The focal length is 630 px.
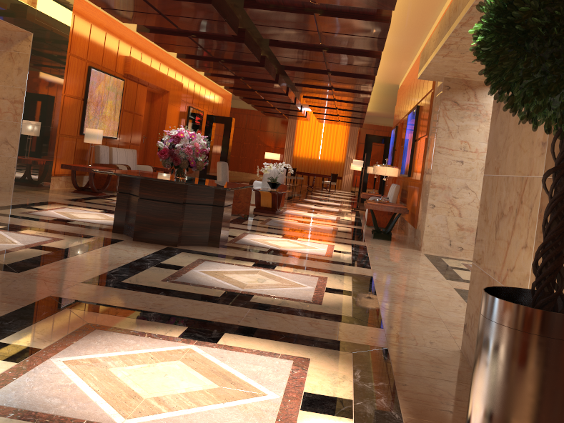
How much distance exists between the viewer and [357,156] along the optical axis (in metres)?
34.3

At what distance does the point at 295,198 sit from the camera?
20350mm

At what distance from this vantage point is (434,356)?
13.4 ft

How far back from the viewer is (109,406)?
2.73 m

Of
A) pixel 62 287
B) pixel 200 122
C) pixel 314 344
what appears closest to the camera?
pixel 314 344

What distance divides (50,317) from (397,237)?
27.9 feet

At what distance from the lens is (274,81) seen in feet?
58.3

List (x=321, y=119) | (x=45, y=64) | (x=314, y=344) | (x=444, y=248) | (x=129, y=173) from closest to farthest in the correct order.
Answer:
(x=314, y=344) → (x=129, y=173) → (x=444, y=248) → (x=45, y=64) → (x=321, y=119)

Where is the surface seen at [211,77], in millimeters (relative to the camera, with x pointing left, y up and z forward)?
(2064, 3904, 18254)

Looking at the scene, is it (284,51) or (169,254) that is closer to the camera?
(169,254)

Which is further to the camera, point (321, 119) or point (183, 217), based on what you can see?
point (321, 119)

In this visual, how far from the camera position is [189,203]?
7.34m

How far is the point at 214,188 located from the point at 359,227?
5716 millimetres

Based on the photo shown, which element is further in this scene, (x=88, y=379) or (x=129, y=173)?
(x=129, y=173)

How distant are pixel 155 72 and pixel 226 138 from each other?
6.57m

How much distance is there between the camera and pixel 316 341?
4107 millimetres

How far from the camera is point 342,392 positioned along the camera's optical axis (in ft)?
10.6

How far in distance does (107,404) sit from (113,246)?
4146 mm

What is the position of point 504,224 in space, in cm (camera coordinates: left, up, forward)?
(-125, -7, 357)

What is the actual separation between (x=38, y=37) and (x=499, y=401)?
10.8 meters

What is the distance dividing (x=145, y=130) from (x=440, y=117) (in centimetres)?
1089

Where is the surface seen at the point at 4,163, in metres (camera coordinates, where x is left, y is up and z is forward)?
(4.75, 0.83, 10.88)

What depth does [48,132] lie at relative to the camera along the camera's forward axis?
38.6 ft
